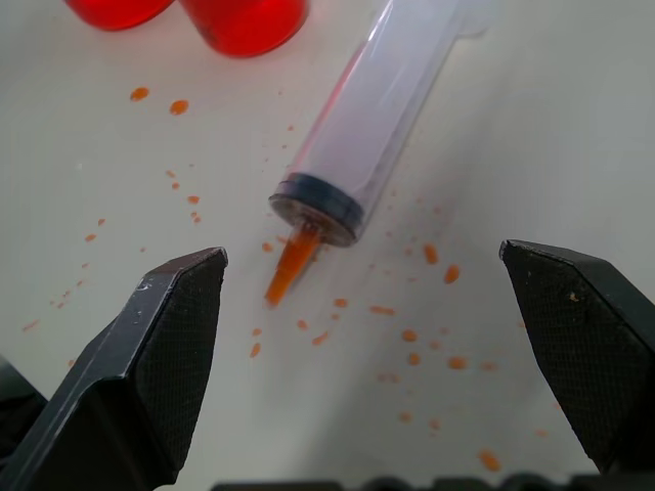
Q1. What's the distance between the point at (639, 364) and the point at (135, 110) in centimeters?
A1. 24.6 centimetres

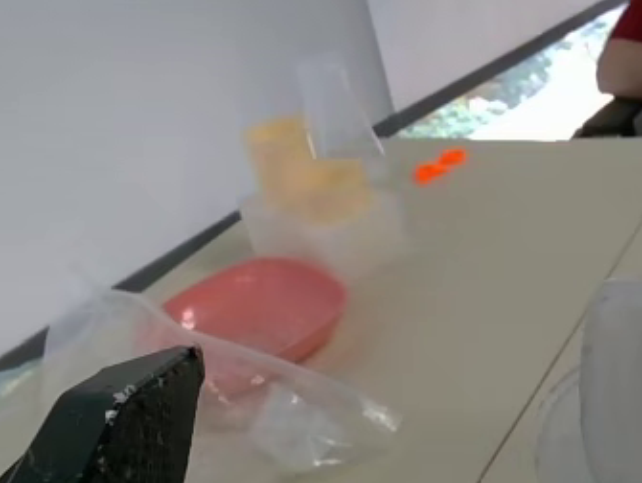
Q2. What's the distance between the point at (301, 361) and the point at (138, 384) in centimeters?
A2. 43.1 centimetres

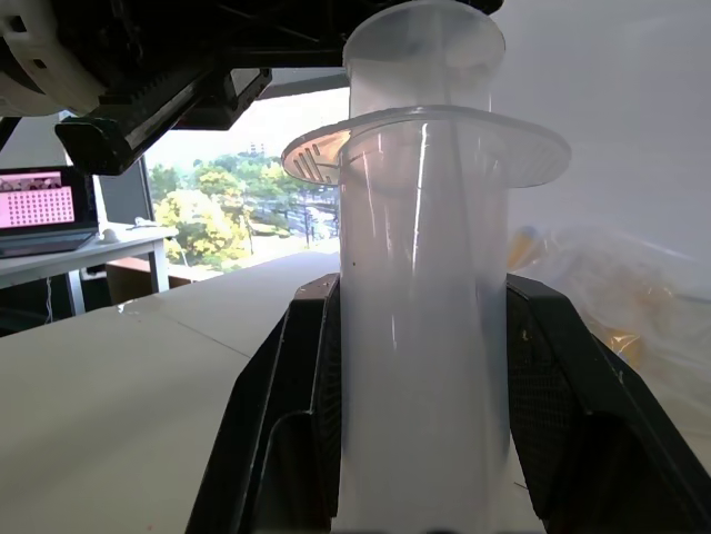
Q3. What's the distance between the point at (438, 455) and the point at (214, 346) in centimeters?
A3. 42.0 centimetres

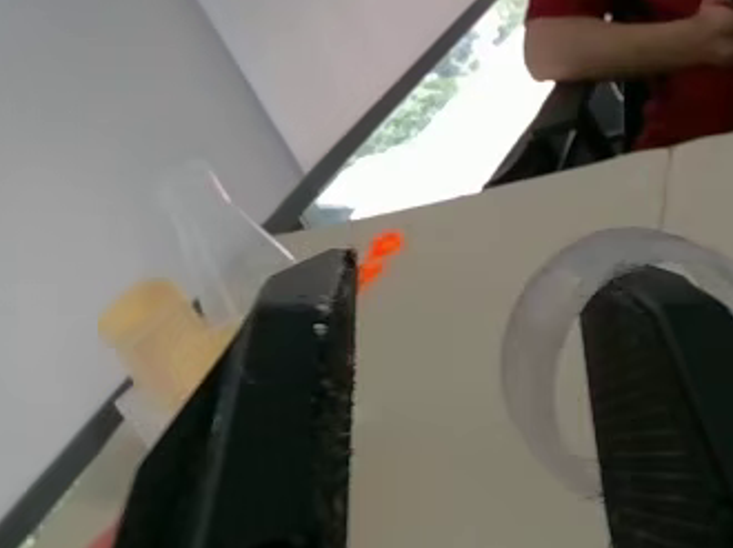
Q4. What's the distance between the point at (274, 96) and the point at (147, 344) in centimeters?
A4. 60.1 centimetres

